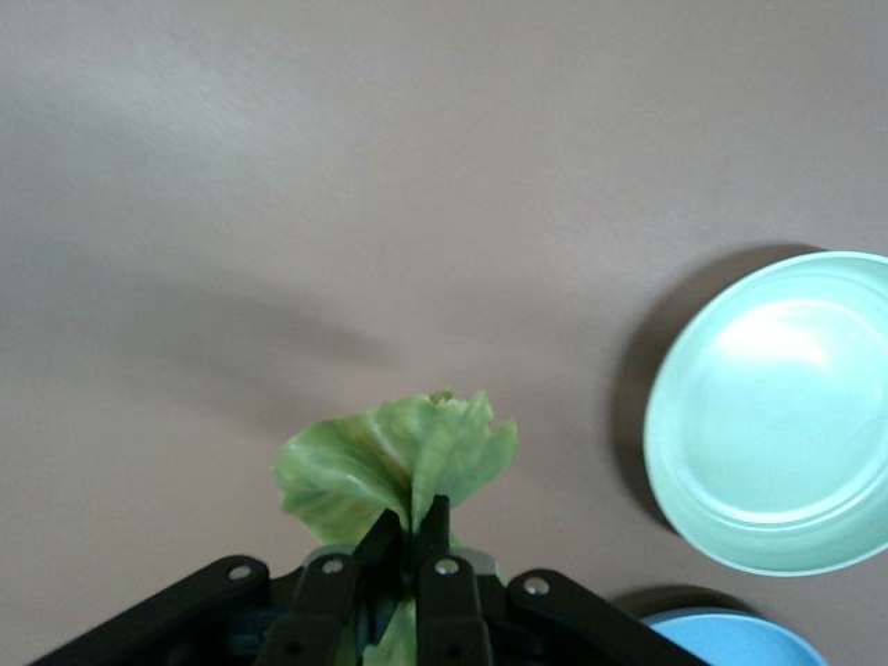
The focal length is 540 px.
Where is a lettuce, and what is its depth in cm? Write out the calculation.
Location: (398, 454)
Endpoints: (282, 502), (516, 432)
Span in the image = sqrt((516 - 282)^2 + (502 - 432)^2) = 244 px
Real span: about 6.8 cm
Depth = focal length * real span / span in the image = 540 * 6.8 / 244 = 15.0 cm
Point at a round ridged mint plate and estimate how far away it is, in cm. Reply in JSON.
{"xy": [766, 422], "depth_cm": 32.6}
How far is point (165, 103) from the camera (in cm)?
28.3
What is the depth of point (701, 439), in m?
0.326
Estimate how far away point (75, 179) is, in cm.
28.8
